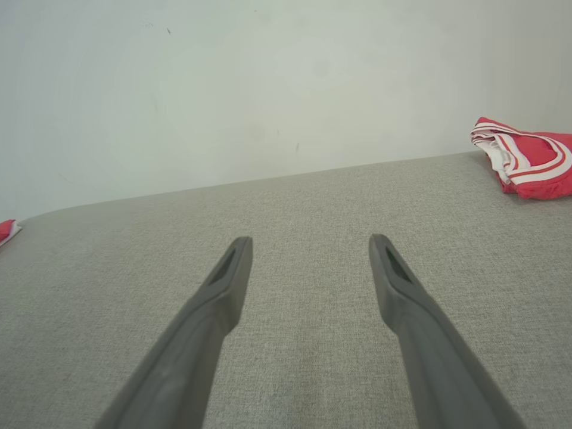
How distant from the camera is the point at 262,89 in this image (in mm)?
578

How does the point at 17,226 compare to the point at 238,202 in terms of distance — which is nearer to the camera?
the point at 238,202

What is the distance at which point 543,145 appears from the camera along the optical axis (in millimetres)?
294

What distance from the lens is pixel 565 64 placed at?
1.473ft

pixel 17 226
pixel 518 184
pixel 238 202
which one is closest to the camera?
pixel 518 184

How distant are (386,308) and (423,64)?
551mm

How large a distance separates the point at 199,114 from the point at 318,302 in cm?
52.8

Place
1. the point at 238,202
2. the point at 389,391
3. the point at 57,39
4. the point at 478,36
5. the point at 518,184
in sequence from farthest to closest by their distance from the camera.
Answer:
the point at 57,39, the point at 478,36, the point at 238,202, the point at 518,184, the point at 389,391

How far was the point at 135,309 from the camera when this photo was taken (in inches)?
10.06

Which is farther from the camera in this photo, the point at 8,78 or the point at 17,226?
the point at 8,78

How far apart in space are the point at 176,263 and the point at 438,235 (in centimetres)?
24.8

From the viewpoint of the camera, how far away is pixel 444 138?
545mm

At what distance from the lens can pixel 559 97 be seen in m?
0.471

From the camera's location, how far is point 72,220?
488mm

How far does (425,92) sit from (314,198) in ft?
1.111

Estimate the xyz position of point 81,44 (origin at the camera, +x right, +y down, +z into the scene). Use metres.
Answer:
(-0.386, -0.323, 0.609)

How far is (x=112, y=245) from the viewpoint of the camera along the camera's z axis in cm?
36.5

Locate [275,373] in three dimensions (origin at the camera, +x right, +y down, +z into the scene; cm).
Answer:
(-0.7, 9.9, 17.5)

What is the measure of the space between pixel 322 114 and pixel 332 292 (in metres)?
0.441

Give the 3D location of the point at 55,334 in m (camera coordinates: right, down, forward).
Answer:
(-0.194, 0.102, 0.256)

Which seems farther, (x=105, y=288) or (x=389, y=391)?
(x=105, y=288)

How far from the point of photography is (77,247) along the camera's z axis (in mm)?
384

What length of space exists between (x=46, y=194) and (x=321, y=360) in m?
0.891
